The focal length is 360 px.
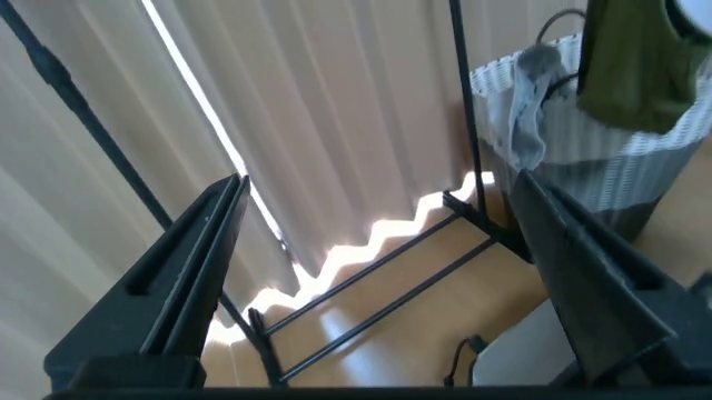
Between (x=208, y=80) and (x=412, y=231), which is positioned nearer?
(x=208, y=80)

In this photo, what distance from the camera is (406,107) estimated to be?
3.429 ft

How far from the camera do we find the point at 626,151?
733 mm

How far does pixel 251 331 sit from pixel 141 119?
0.549m

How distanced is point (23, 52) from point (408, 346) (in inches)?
38.31

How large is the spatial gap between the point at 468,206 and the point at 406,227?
0.688ft

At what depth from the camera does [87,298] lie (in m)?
0.913

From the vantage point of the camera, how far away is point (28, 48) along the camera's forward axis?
48.9 cm

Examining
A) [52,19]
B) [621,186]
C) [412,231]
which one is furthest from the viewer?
[412,231]

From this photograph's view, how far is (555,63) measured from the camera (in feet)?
2.226

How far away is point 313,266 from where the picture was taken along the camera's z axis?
110.9 centimetres

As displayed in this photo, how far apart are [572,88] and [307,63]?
1.872 feet

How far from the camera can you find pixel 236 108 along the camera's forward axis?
82.0 cm

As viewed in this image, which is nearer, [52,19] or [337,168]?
[52,19]

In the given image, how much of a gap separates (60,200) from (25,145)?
125mm

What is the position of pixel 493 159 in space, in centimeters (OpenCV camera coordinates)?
(37.0, -10.3, 94.3)

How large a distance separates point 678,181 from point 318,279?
1083 millimetres

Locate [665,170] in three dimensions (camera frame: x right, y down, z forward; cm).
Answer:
(66.8, -6.0, 76.1)

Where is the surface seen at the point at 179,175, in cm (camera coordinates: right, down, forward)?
(-41.1, -5.8, 86.8)

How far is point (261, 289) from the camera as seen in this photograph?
111.5cm

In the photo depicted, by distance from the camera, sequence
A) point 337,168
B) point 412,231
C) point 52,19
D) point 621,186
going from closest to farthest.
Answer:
point 52,19, point 621,186, point 337,168, point 412,231

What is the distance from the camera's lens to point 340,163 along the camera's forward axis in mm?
1012
